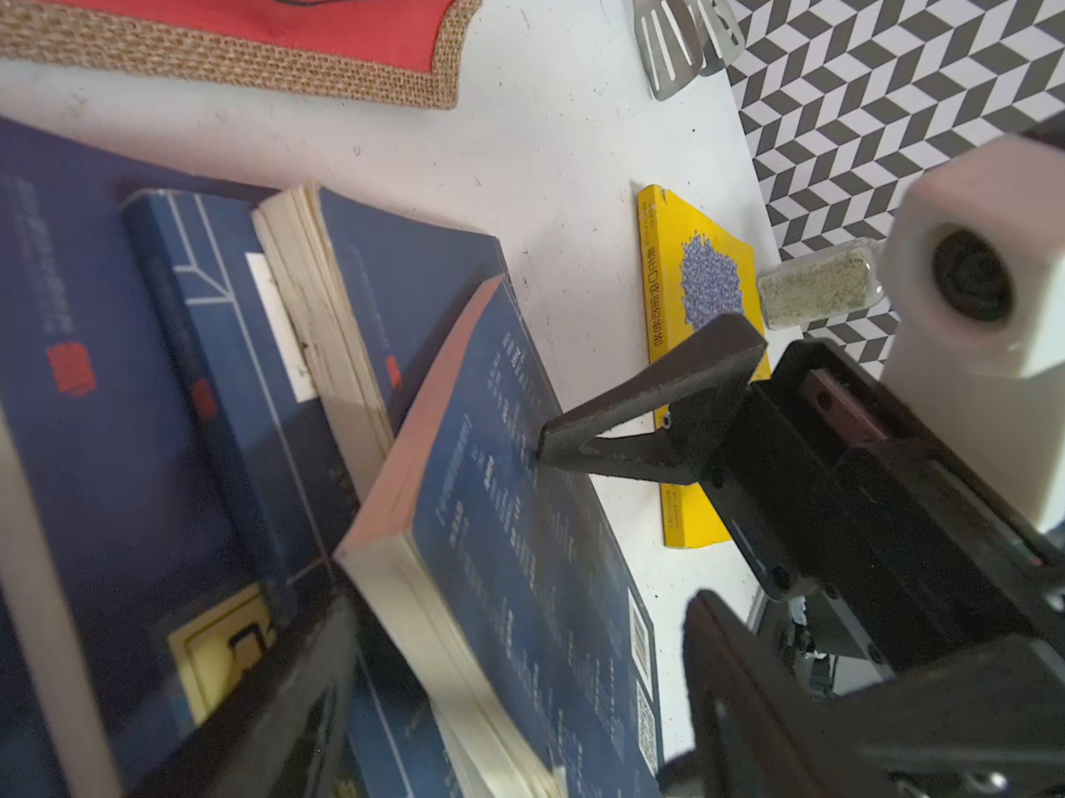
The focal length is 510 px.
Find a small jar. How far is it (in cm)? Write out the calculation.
Location: (816, 289)
Opposite edges: (816, 252), (835, 318)
Size in pixels = sqrt((835 - 816)^2 + (318 - 252)^2) = 69 px
Real size ≈ 5.7 cm
Depth = focal length * real size / size in pixels = 510 * 5.7 / 69 = 42.1 cm
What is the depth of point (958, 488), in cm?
13.1
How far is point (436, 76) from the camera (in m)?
0.20
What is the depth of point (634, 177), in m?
0.35
